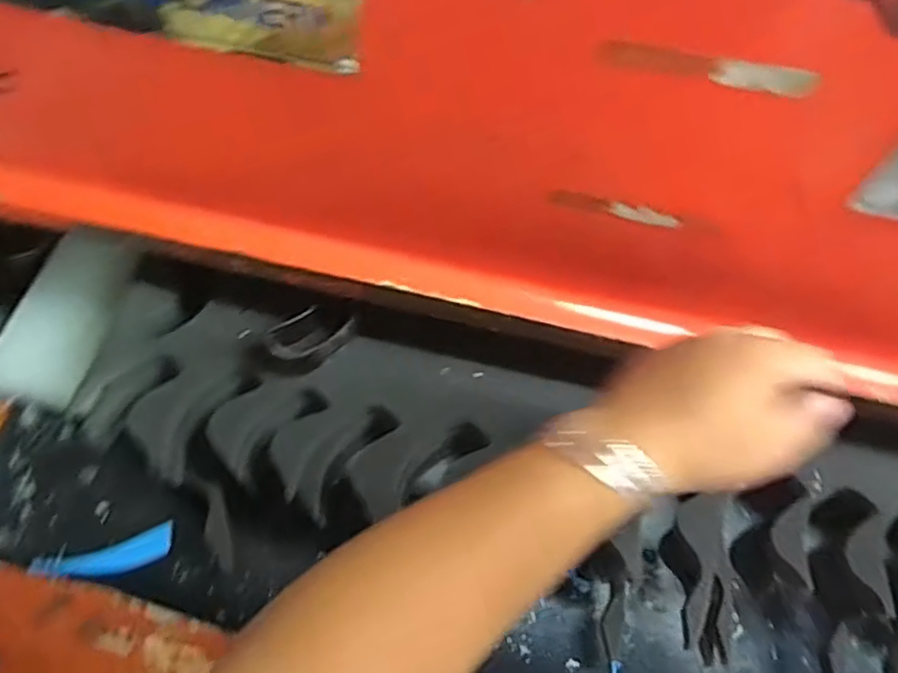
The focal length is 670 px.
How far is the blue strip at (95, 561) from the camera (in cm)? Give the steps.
Edge pixels: (30, 573), (173, 532)
Physical span ~ 11.2 cm
Apparent span = sqrt((173 - 30)**2 + (573 - 532)**2) = 149 px
Depth = focal length * physical span / apparent span = 670 * 11.2 / 149 = 50.4 cm
